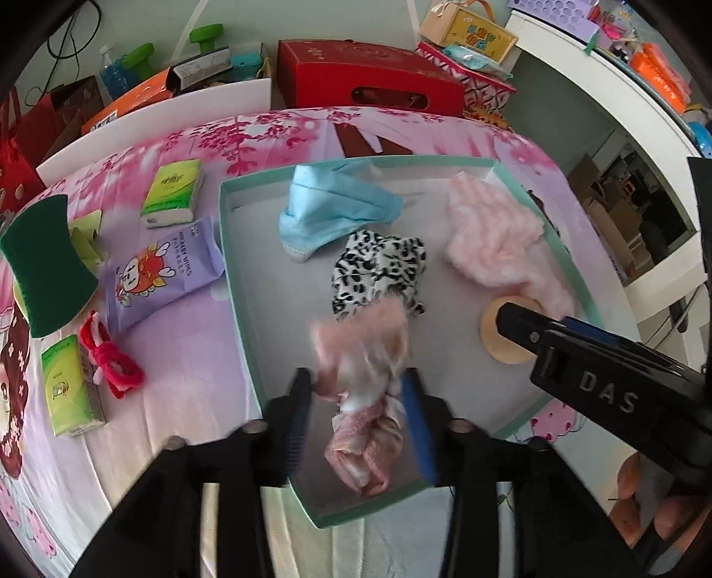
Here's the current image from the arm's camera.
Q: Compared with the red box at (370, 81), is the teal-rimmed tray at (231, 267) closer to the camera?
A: yes
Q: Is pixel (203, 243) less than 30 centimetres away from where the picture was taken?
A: yes
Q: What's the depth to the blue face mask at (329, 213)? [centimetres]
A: approximately 15.0 centimetres
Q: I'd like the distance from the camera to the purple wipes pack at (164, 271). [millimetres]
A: approximately 148 millimetres
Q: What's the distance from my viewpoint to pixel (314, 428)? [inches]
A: approximately 5.7 inches
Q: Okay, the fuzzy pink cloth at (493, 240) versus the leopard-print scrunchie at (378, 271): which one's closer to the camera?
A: the leopard-print scrunchie
